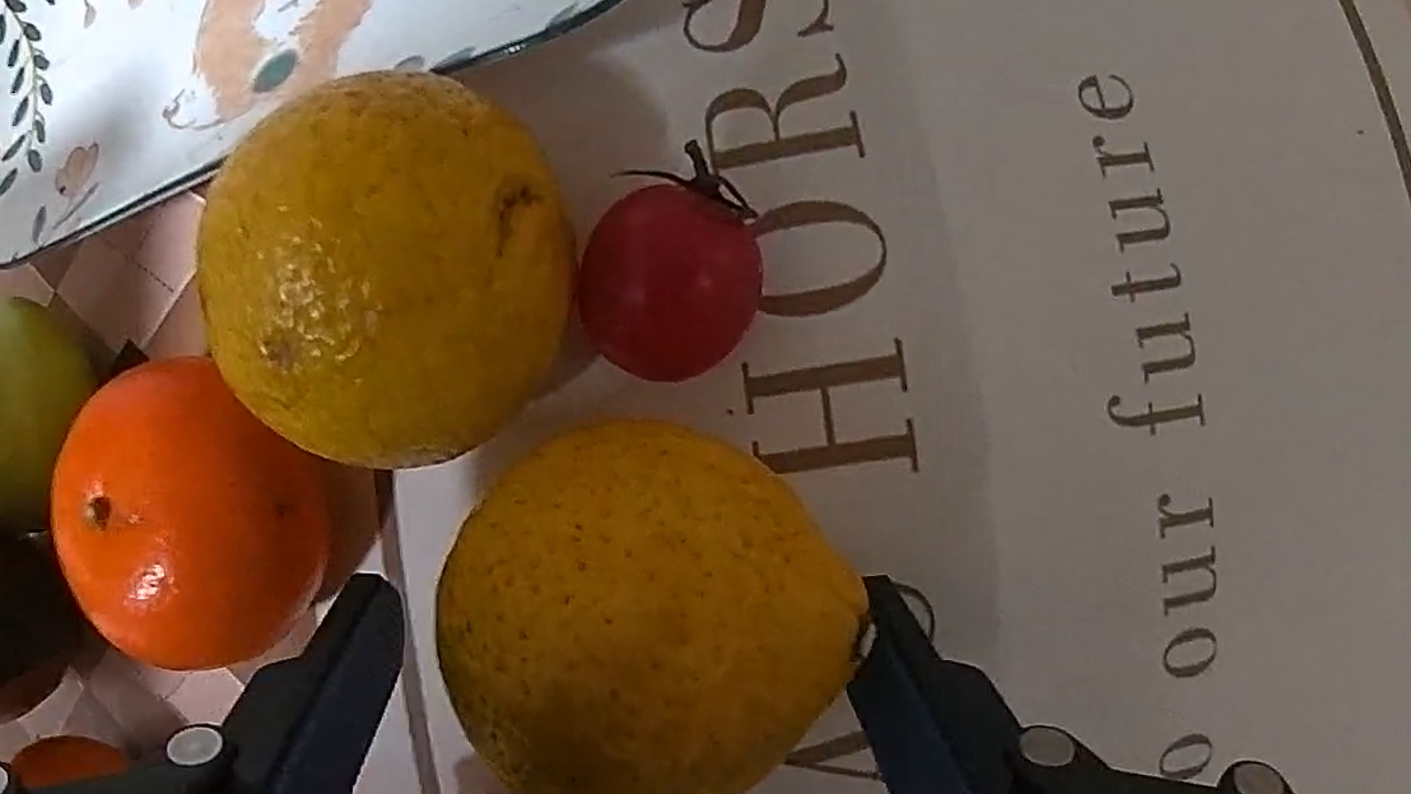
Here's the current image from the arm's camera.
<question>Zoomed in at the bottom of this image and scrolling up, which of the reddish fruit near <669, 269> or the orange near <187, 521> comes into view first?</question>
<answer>The orange</answer>
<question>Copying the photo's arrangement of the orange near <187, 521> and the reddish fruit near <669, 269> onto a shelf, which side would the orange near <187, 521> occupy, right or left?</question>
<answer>Left</answer>
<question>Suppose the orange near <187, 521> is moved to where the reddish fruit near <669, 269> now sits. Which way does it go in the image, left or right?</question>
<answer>Right</answer>
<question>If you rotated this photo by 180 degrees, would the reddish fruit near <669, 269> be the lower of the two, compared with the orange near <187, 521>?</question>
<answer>Yes</answer>
